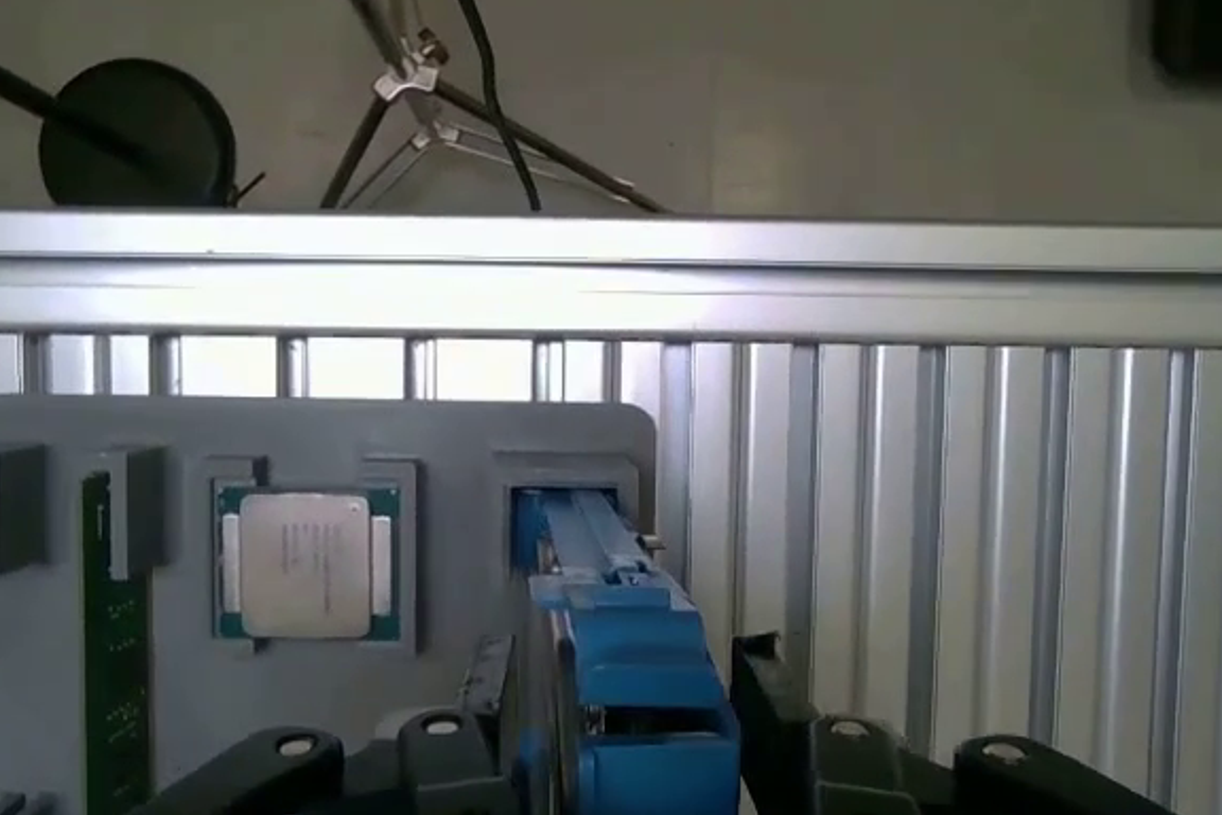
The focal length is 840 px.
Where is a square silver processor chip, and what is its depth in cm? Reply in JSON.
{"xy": [302, 540], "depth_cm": 23.8}
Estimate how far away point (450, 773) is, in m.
0.10
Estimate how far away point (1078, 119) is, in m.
1.07
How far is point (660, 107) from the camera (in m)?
1.06
